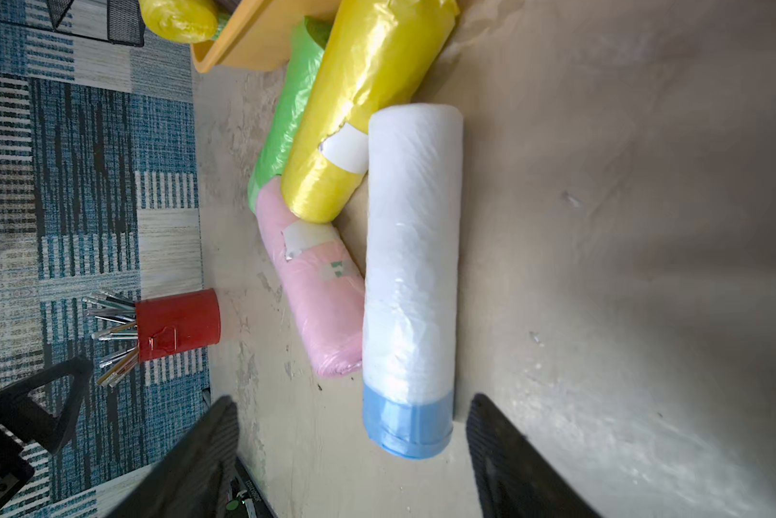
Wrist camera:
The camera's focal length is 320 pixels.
<question>By how much should the gripper move forward to bring its tips level with the pink roll @ column 315, row 268?
1. 17 centimetres
2. 11 centimetres
3. 27 centimetres</question>
<answer>2.</answer>
<question>The green roll @ column 313, row 31: left or right of the hand?
1. right
2. left</question>
<answer>2.</answer>
<question>Estimate the gripper-frame move that brings the fingertips to the yellow roll @ column 396, row 14.
1. 2 centimetres to the right; 10 centimetres down; 9 centimetres forward
2. 2 centimetres to the right; 10 centimetres up; 9 centimetres forward</question>
<answer>2.</answer>
<question>If the jaws kept going straight ahead, would they pass within 5 centimetres of the pink roll @ column 315, row 268?
1. Yes
2. No</question>
<answer>1.</answer>
